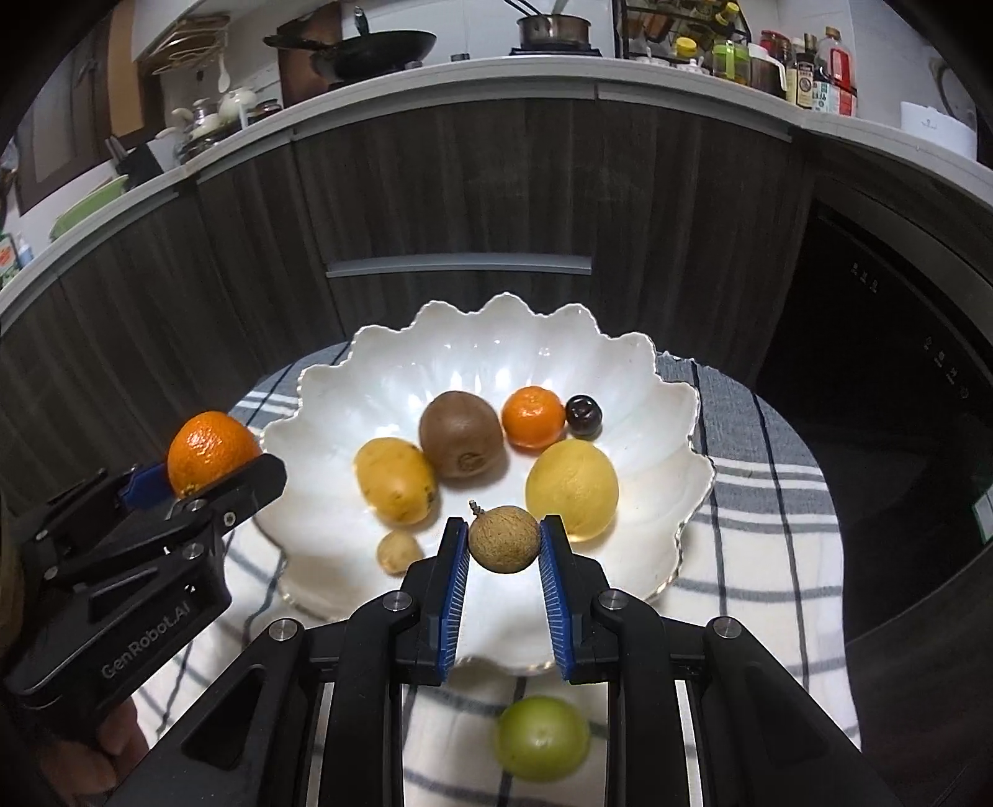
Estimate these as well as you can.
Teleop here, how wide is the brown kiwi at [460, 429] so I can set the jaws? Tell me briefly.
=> Probably around 5.3 cm.
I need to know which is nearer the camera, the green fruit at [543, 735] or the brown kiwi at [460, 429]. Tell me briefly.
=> The nearer one is the green fruit.
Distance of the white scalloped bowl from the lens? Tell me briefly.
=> Somewhere near 32.1 cm.
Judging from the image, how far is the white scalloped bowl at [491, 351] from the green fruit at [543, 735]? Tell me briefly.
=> Estimated: 27.9 cm.
